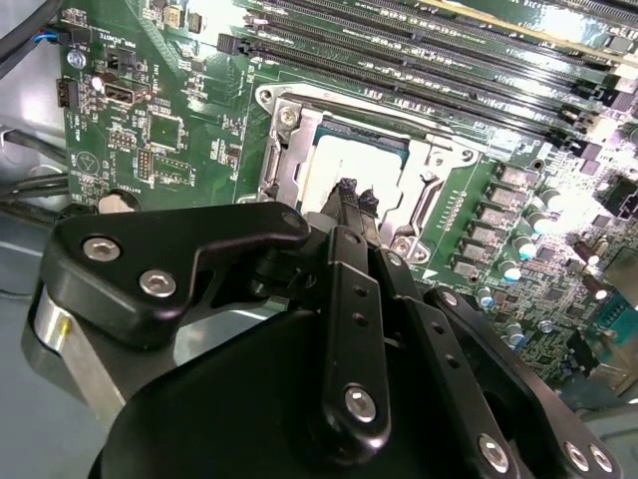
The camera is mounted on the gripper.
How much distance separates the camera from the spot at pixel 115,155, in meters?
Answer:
0.199 meters
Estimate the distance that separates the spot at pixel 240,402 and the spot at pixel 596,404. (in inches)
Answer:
8.9 inches
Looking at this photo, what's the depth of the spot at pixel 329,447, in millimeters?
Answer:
59 millimeters
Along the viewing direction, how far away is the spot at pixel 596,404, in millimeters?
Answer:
209 millimeters
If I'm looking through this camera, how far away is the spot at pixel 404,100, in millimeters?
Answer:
168 millimeters
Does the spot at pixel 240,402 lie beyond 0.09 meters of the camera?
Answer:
No
